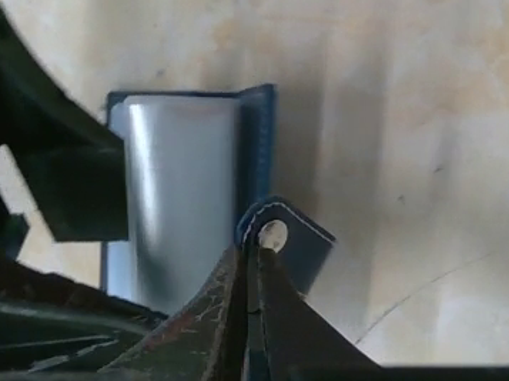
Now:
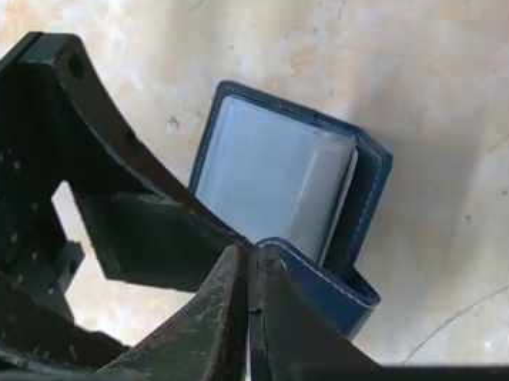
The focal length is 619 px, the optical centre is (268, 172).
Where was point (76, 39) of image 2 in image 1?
moved
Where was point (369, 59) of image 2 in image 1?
[293, 29]
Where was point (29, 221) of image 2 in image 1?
moved
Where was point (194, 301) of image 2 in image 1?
on the gripper
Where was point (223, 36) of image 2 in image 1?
[146, 14]
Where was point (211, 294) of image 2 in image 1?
on the gripper
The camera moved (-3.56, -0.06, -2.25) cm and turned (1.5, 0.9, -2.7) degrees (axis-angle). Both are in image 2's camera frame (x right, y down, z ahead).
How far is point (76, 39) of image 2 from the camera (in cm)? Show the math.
Same point in image 1: it moved, so can't triangulate
Depth ≈ 19.8 cm
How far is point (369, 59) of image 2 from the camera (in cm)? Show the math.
Same point in image 1: (293, 29)
Lens distortion: small
Corrected for the turn = (293, 29) rotated by (-1.5, -0.9, 2.7) degrees = (289, 47)
Parallax in x = 289 − 369 = -80 px
Pixels from centre = 289 − 268 = 21 px
Depth = (focal length × move right − pixels from centre × move ahead) ÷ parallax = (619 × (-3.56) − 21 × (-2.25)) ÷ (-80) = (-2203.64 − (-47.25)) ÷ (-80) = -2156.39 ÷ (-80) = 27.0 cm
